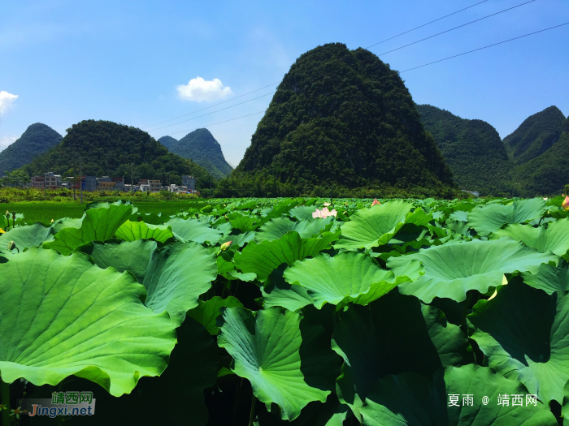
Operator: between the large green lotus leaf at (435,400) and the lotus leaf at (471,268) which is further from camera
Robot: lotus leaf
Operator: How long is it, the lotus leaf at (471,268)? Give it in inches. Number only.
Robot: 20.0
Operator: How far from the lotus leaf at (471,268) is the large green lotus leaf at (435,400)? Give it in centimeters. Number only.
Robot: 60.2
